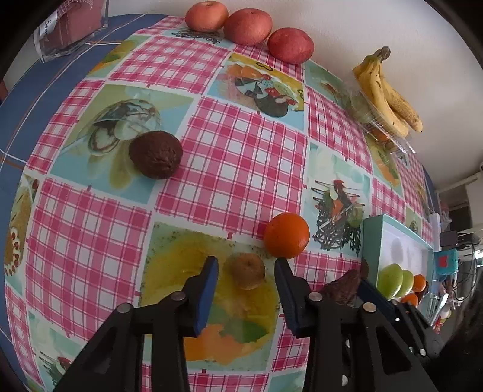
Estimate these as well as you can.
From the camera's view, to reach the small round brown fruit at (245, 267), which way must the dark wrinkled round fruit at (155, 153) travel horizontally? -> Right.
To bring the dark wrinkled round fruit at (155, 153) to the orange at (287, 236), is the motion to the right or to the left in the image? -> Right.
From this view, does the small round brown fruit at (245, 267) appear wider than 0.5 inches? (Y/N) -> Y.
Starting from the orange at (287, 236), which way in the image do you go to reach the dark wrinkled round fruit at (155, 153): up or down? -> Up.
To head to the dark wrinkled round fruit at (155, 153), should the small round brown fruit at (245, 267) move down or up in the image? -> Up.
